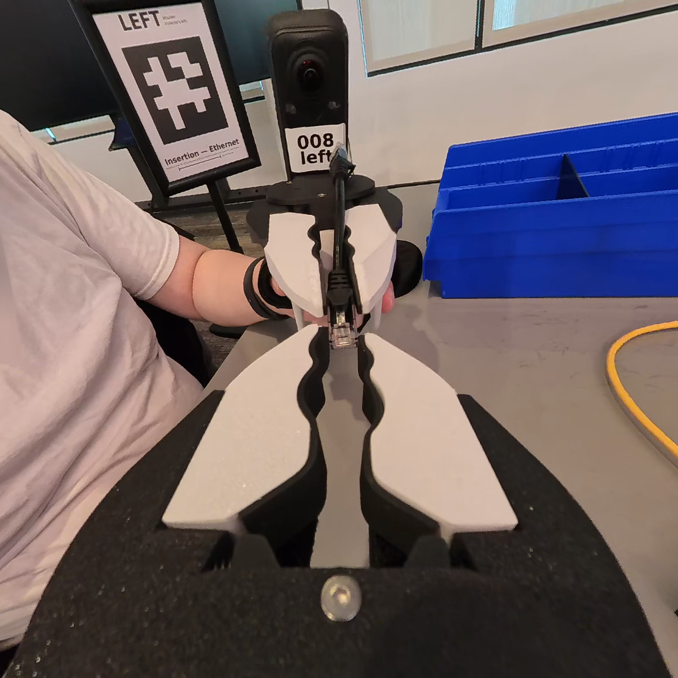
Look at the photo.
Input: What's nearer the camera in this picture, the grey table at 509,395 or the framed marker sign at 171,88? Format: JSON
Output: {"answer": "grey table"}
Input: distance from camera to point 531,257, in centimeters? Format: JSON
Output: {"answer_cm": 32.0}
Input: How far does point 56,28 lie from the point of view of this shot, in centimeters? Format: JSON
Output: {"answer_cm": 148.3}
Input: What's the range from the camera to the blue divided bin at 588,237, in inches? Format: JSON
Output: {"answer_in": 11.6}
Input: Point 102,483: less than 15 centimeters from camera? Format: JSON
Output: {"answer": false}
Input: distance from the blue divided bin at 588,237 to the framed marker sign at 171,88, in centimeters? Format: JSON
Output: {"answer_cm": 80.8}
